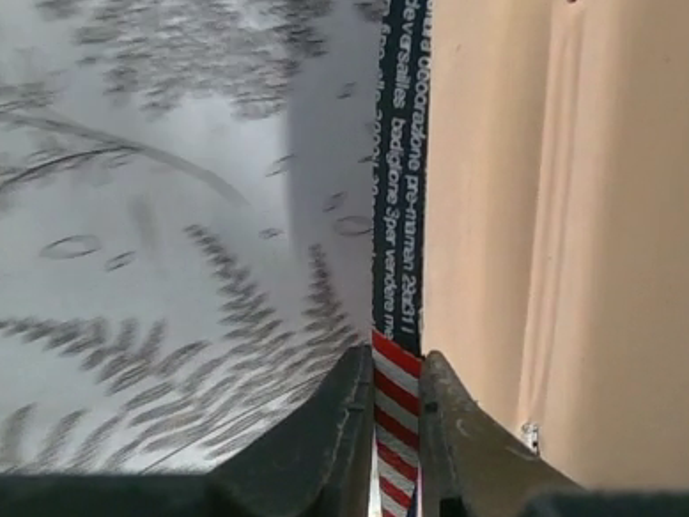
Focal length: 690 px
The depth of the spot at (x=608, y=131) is 14.7 cm.
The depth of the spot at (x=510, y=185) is 15.5 cm.
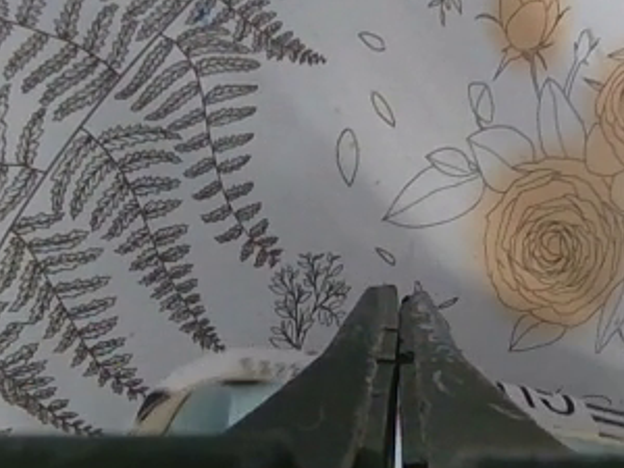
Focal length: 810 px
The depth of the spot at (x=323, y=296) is 18.4 cm.
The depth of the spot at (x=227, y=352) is 18.1 cm.
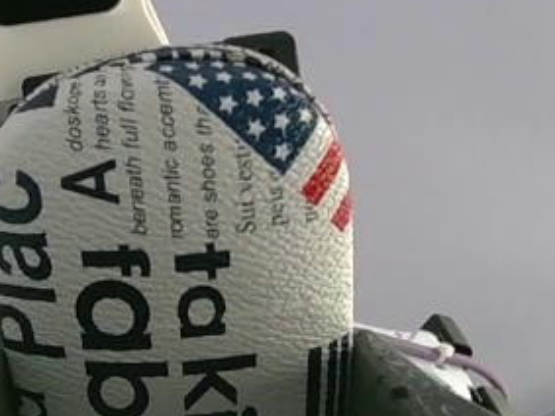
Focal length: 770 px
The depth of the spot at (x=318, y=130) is 11.8 cm.
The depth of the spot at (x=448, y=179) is 83.9 cm.
